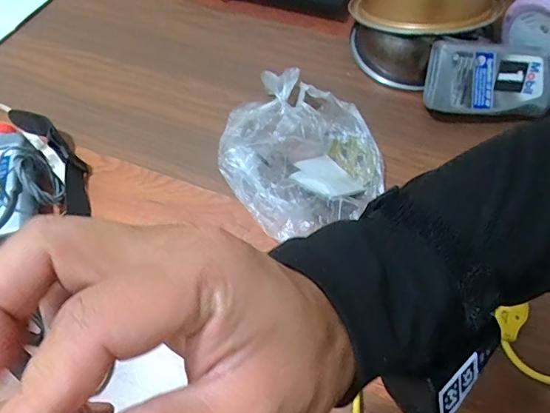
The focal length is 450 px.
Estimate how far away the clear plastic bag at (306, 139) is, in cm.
69.3
